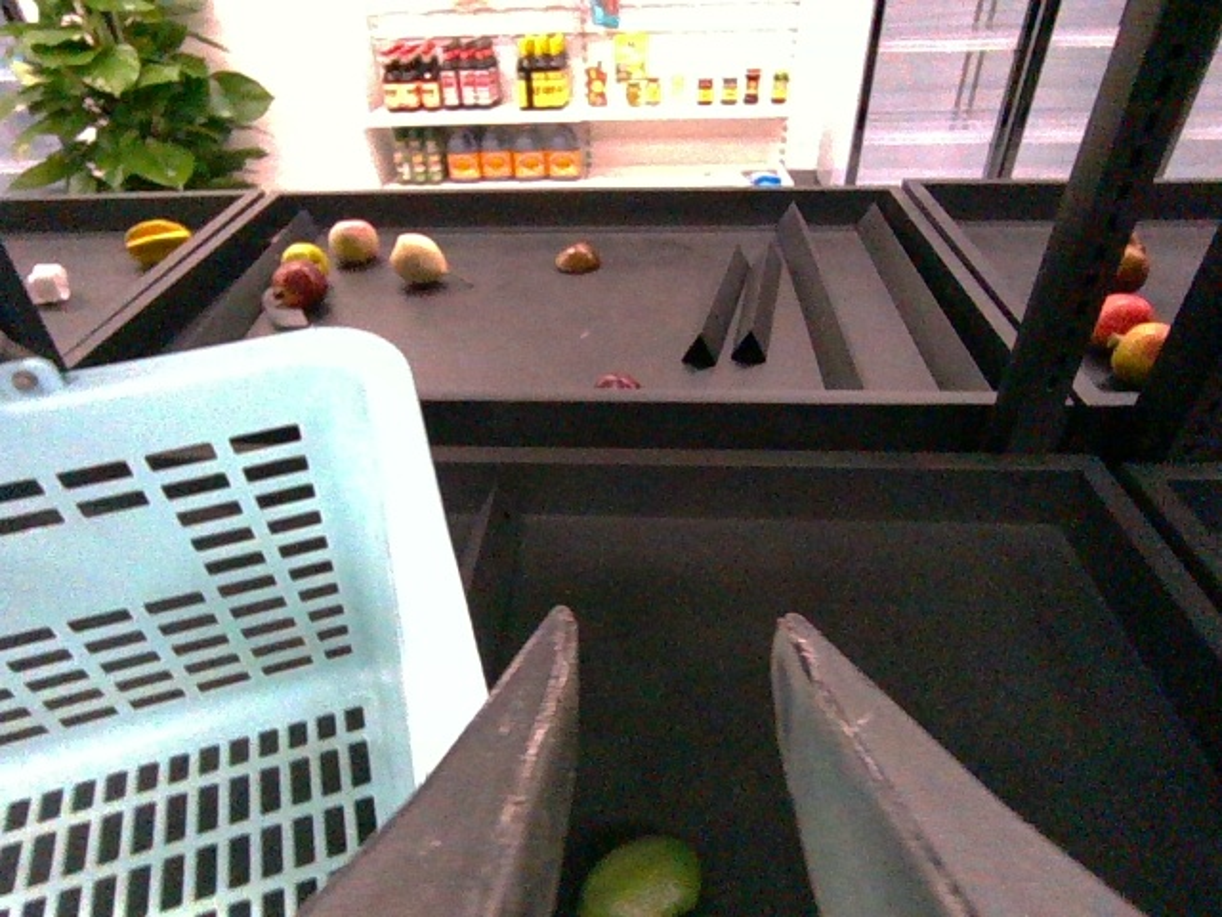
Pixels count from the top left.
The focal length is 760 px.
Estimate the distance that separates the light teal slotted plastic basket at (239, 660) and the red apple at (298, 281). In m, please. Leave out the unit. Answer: 0.910
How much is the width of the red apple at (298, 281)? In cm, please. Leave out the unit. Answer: 7.9
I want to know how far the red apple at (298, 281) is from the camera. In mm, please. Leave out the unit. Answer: 1143
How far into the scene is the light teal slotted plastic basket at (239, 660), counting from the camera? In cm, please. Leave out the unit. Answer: 36.7
